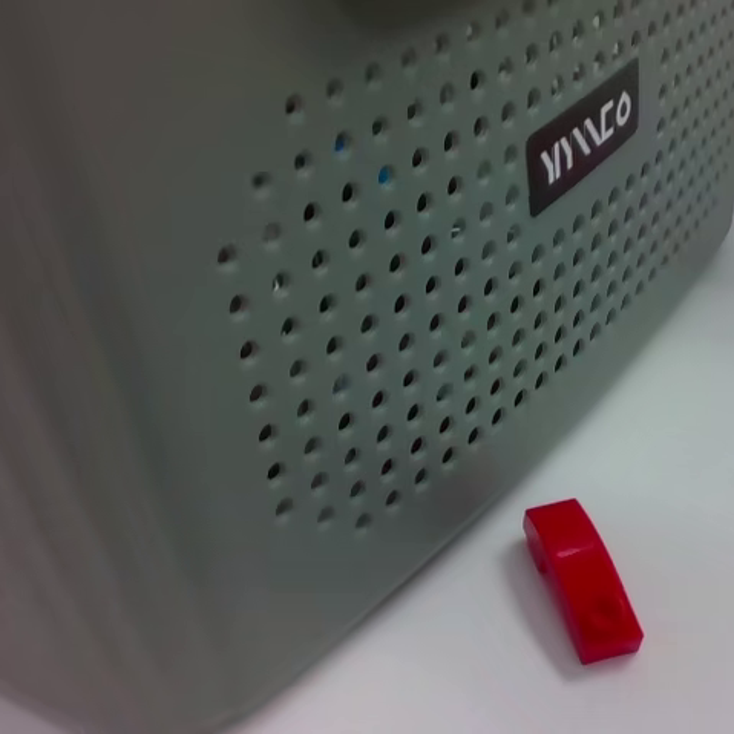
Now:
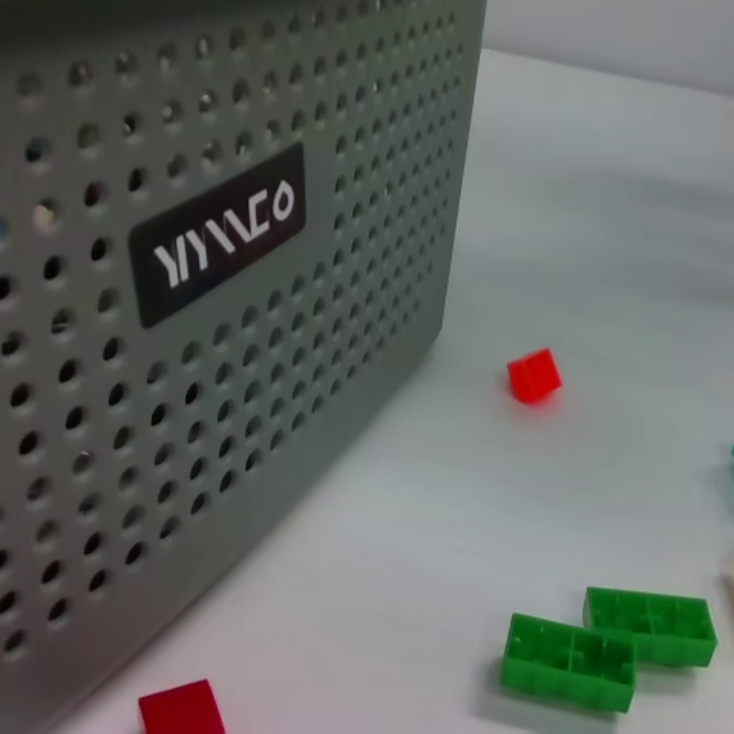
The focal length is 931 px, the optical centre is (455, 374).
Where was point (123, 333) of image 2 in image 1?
[519, 221]
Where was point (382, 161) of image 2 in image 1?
[693, 69]
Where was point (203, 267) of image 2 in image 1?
[569, 167]
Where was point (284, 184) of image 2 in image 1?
[624, 94]
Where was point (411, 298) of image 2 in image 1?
[710, 195]
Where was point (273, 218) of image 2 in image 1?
[616, 124]
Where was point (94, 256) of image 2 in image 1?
[505, 160]
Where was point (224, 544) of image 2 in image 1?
[573, 401]
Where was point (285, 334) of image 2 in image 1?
[619, 225]
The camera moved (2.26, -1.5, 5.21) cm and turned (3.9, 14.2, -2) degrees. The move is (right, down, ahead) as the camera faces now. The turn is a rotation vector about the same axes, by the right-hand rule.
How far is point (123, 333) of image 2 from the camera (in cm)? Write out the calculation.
In image 1: (519, 221)
Lens distortion: small
Corrected for the turn = (519, 221) rotated by (-3.9, -14.2, 2) degrees = (291, 282)
Disparity in x = 291 − 123 = 168 px
Pixels from centre = 291 − 455 = -164 px
Depth = (focal length × move right − pixels from centre × move ahead) / disparity = (931 × 2.26 − (-164) × 5.21) / 168 = (2104.06 − (-854.44)) / 168 = 2958.5 / 168 = 17.6 cm
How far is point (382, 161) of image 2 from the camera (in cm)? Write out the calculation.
In image 1: (693, 69)
Lens distortion: small
Corrected for the turn = (693, 69) rotated by (-3.9, -14.2, 2) degrees = (464, 151)
Disparity in x = 464 − 382 = 82 px
Pixels from centre = 464 − 455 = 9 px
Depth = (focal length × move right − pixels from centre × move ahead) / disparity = (931 × 2.26 − 9 × 5.21) / 82 = (2104.06 − 46.89) / 82 = 2057.17 / 82 = 25.1 cm
